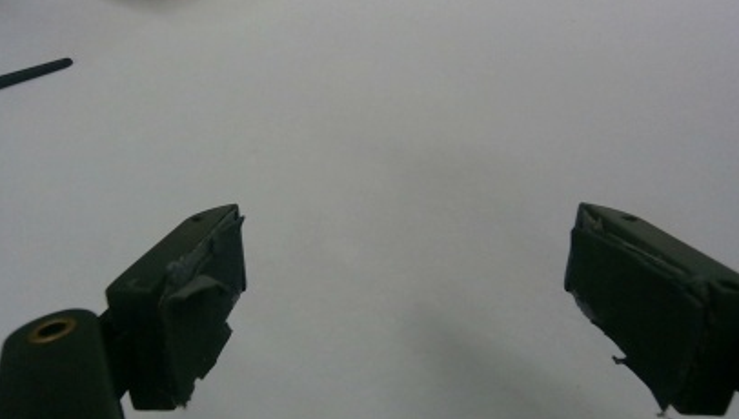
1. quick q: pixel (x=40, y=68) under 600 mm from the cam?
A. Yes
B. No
A.
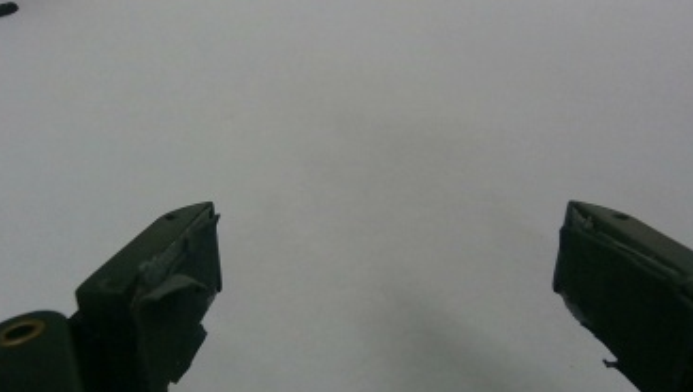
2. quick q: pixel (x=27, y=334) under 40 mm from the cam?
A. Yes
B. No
B.
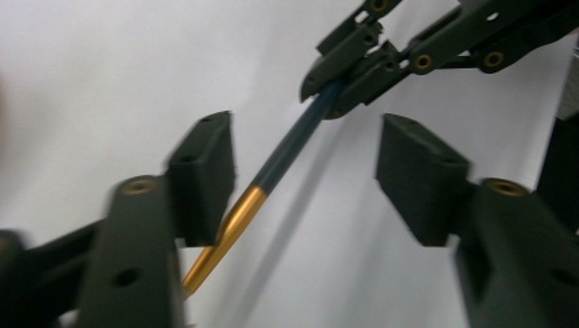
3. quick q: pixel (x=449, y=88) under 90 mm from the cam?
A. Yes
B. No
B.
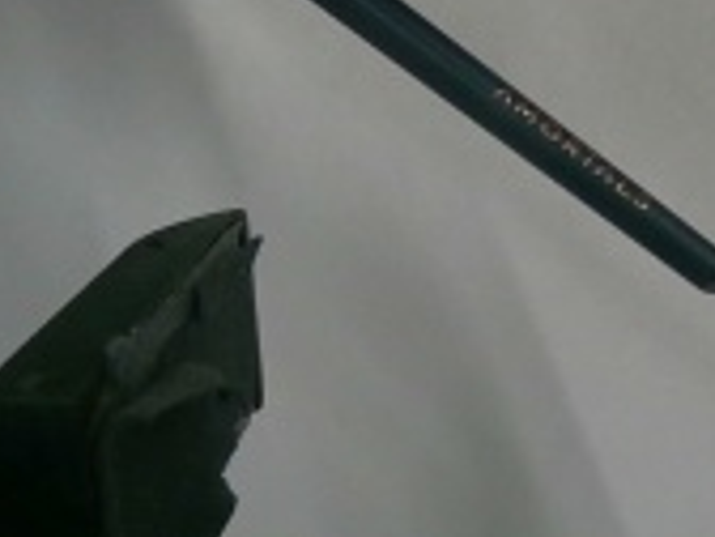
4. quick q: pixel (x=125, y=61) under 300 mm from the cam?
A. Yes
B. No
A.
